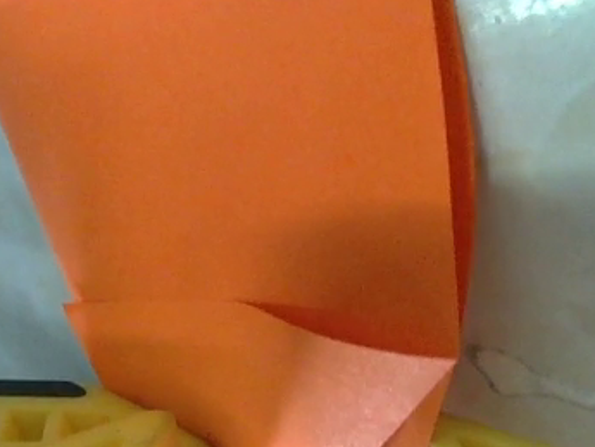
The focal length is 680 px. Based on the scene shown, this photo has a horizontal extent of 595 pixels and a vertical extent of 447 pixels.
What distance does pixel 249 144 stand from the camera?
3.96 inches

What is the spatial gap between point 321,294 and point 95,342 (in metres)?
0.06

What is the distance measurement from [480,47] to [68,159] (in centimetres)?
8.3

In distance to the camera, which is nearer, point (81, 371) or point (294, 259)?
point (294, 259)

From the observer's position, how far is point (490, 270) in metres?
0.09

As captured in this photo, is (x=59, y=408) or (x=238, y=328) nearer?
(x=238, y=328)

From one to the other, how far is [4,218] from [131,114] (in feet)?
0.21

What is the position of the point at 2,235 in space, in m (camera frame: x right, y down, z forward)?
(-0.071, 0.003, 0.162)

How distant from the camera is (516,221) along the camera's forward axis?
82 millimetres

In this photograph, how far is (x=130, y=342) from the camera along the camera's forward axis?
137mm

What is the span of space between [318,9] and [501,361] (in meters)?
0.05

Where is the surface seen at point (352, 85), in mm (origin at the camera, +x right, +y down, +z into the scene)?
(7, -18, 86)

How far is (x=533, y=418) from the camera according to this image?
91mm

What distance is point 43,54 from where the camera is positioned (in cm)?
12.1

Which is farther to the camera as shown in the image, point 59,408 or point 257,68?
point 59,408

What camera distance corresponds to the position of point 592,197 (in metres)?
0.07

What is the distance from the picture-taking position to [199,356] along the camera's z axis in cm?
12.5

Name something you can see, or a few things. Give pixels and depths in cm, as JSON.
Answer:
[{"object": "paper", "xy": [219, 61], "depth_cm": 9.8}]
